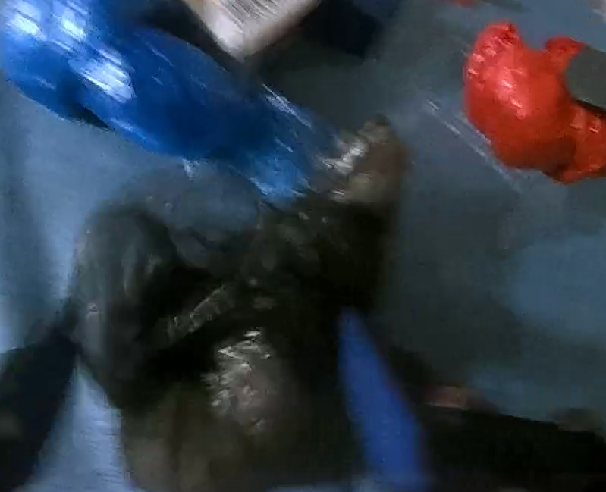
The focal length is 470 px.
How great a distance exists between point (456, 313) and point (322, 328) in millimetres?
91

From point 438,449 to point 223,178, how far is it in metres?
0.143

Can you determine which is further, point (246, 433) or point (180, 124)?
point (180, 124)

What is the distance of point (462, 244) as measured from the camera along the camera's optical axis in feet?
0.673

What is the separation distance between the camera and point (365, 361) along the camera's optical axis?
0.105 meters

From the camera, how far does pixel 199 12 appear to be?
164 mm

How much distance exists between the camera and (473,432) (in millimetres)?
80

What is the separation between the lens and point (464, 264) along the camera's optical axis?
20.0 cm

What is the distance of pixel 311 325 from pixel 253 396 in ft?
0.080

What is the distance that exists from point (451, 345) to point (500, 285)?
0.041 m

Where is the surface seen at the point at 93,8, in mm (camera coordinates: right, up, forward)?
(-74, 86, 141)

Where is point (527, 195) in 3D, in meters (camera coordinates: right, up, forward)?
(0.123, 0.023, 0.231)

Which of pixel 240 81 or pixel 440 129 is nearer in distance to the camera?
pixel 240 81

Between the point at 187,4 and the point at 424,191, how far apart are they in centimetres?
13.4

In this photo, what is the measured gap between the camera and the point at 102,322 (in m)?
0.104

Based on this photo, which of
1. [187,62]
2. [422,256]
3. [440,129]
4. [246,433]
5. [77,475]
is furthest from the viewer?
[440,129]

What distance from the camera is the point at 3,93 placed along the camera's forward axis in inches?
7.21

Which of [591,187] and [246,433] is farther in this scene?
[591,187]

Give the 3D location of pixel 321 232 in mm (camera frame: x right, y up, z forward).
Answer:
(5, 4, 127)

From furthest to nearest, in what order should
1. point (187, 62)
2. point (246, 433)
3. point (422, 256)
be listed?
point (422, 256) > point (187, 62) > point (246, 433)

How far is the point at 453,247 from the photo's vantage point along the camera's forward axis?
0.668ft

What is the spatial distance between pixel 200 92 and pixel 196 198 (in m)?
0.050

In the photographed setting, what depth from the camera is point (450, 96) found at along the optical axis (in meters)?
0.253
